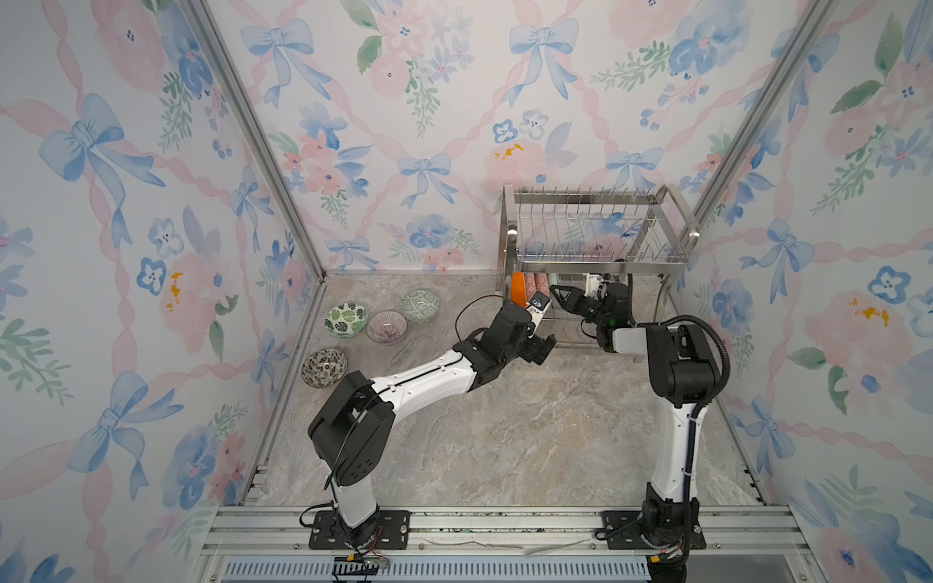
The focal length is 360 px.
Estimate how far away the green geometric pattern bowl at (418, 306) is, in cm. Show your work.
Edges: (405, 292), (432, 319)
Real span ~ 11.4 cm
Apparent span = sqrt((432 - 405)**2 + (319 - 292)**2) = 38 px
Depth = focal length * real span / apparent span = 360 * 11.4 / 38 = 108.0 cm
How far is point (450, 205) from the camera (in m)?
1.07
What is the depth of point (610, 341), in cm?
85.3
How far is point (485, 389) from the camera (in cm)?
95.7
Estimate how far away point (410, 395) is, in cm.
50.8
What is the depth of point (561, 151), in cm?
95.2
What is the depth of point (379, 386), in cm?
49.9
